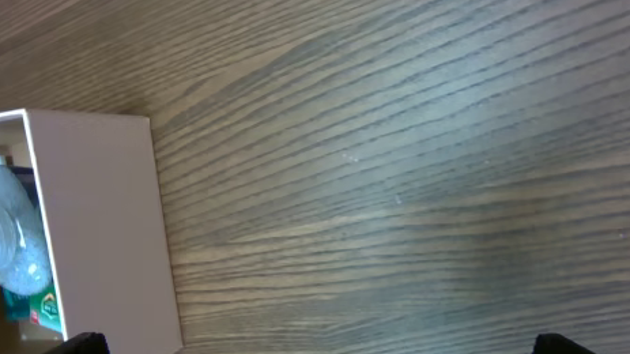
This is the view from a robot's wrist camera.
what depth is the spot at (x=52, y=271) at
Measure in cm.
It's about 26.2 centimetres away.
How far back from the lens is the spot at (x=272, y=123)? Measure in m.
Close to 0.309 metres.
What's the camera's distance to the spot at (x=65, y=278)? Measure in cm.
Depth: 25.2 centimetres.
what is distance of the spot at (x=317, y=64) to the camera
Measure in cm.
Somewhere near 29.6 centimetres.
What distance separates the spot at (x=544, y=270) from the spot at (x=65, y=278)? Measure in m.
roughly 0.283 metres
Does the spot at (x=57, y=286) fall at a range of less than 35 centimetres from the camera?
Yes.
